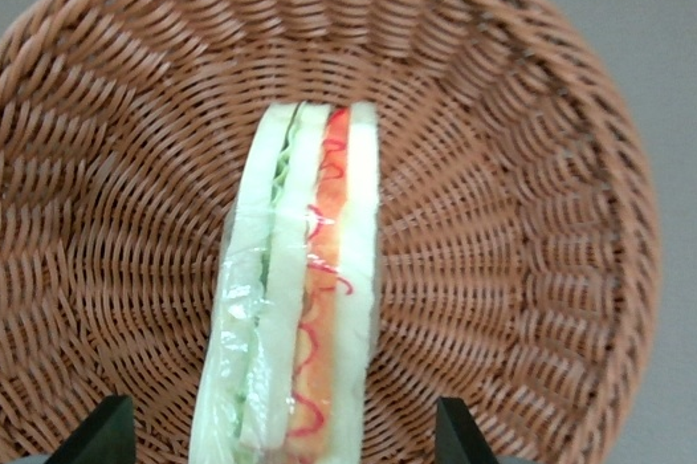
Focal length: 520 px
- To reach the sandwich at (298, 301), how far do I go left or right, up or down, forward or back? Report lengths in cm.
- In the end effector's own frame, reaching the sandwich at (298, 301) takes a move of 0.3 cm right, 3.4 cm up and 0.3 cm forward.
